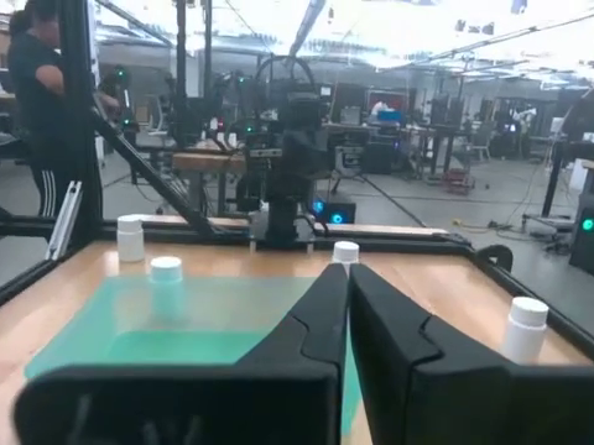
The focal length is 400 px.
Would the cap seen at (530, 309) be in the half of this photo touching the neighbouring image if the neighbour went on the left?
no
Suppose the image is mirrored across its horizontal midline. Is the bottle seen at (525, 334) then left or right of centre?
right
